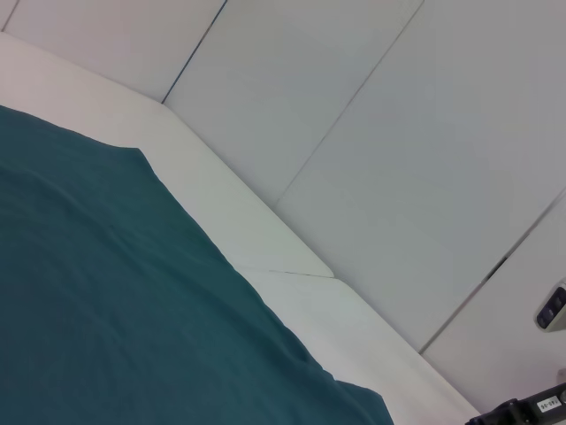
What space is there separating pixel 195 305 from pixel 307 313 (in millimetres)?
214

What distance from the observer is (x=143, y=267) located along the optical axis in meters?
0.52

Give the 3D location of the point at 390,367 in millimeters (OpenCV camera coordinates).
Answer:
(151, 202, 723)

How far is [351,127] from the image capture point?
3.182 ft

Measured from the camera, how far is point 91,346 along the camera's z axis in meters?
0.38

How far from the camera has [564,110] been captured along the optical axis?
791 mm

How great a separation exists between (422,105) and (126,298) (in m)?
0.63

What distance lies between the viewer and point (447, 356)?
0.83 meters

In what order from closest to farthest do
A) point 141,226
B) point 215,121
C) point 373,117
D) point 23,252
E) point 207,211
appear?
point 23,252 < point 141,226 < point 207,211 < point 373,117 < point 215,121

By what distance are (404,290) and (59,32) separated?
28.88 inches

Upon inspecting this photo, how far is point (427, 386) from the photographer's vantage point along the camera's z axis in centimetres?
75.3

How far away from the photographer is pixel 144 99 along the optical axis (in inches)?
44.18

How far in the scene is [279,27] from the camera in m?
1.07

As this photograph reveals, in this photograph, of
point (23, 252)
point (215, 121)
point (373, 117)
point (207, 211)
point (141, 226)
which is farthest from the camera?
point (215, 121)

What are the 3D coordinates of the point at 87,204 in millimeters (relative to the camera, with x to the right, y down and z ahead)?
(-195, -12, 559)

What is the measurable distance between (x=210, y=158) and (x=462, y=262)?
1.677 feet

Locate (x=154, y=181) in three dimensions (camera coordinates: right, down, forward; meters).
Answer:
(-0.168, -0.048, 0.736)

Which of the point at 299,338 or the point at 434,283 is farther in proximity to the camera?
the point at 434,283

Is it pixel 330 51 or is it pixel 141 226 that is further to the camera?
pixel 330 51

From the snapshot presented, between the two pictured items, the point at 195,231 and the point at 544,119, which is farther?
the point at 544,119

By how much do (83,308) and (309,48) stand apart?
0.76m

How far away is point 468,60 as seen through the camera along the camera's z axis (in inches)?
34.43

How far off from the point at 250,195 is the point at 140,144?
0.25 m
